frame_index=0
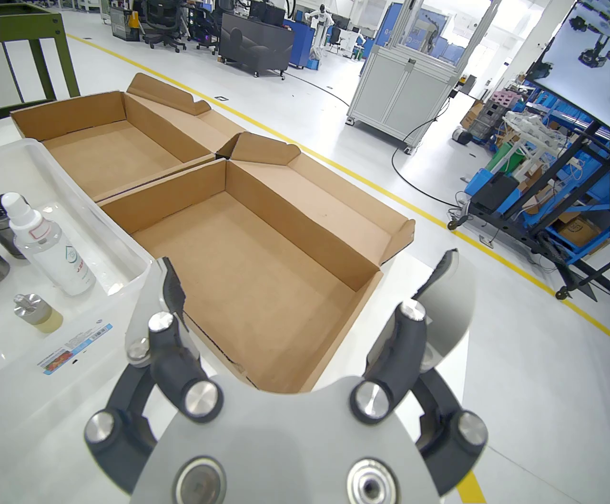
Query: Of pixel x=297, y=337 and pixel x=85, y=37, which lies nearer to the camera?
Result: pixel x=297, y=337
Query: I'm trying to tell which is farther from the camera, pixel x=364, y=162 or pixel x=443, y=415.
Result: pixel x=364, y=162
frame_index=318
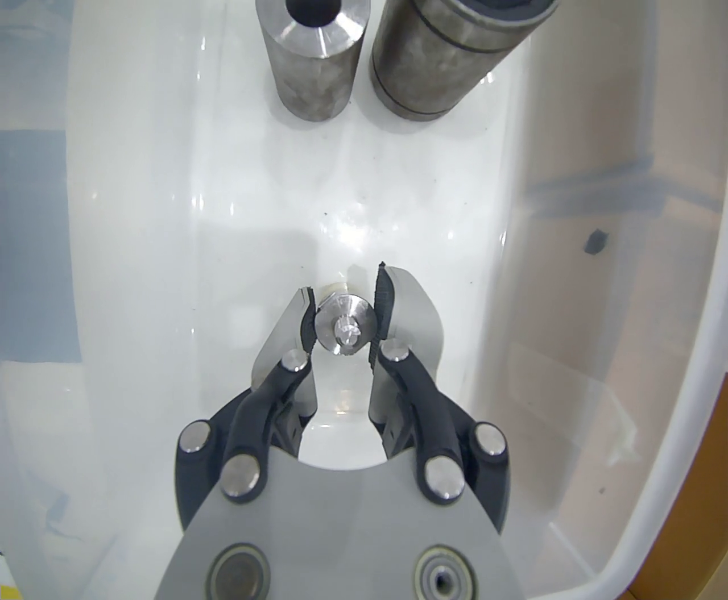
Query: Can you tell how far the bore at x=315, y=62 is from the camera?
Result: 0.09 meters
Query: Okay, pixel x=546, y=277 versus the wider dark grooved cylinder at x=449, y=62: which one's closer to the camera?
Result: the wider dark grooved cylinder at x=449, y=62
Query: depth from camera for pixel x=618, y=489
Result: 0.09 meters
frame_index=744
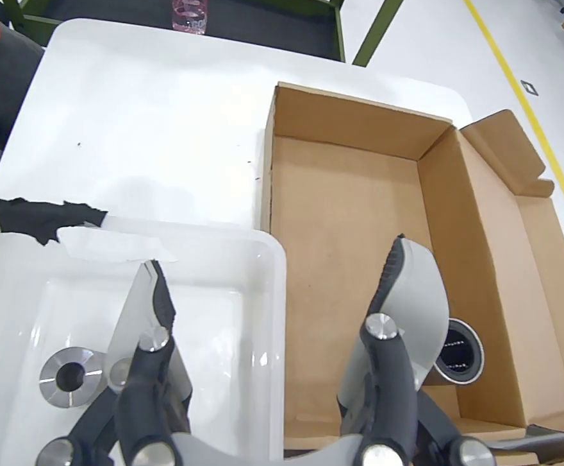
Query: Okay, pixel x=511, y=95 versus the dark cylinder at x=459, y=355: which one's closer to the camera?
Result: the dark cylinder at x=459, y=355
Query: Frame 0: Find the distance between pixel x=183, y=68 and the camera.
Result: 2.75 meters
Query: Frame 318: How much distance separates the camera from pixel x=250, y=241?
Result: 0.14 meters
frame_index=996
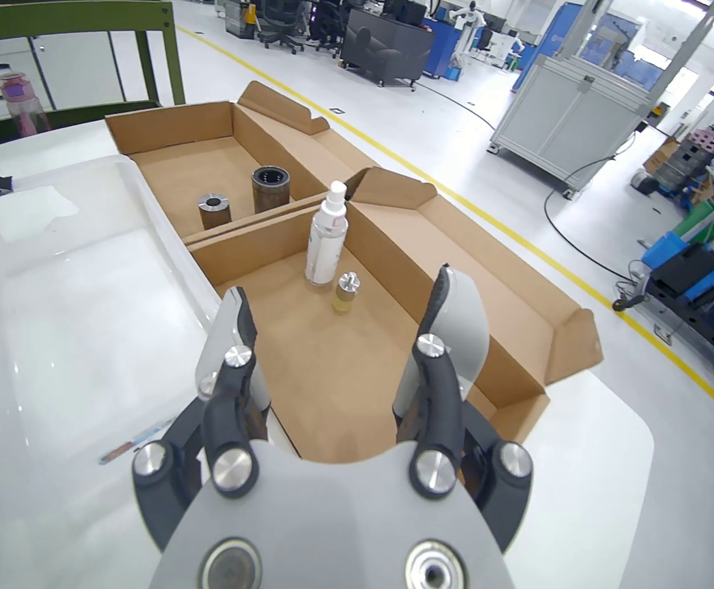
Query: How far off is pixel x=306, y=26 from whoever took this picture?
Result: 3.65 meters
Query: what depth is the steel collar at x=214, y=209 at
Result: 0.33 meters
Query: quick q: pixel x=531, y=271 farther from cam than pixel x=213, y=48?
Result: no
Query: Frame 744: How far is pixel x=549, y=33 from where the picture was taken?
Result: 2.55 meters
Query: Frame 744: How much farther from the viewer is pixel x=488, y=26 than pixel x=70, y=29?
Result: 1.80 meters
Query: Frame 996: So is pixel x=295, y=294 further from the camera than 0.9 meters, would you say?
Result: no
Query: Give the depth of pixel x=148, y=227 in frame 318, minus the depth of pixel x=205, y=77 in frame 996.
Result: -2.03 meters
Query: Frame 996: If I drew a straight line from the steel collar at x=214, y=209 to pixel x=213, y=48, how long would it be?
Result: 3.86 meters
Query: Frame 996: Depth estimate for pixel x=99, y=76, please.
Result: 1.26 meters
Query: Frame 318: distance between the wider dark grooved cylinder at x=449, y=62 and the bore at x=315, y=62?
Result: 0.05 meters
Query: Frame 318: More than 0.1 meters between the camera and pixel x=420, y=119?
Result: yes
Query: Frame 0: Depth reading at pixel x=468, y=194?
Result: 2.30 meters
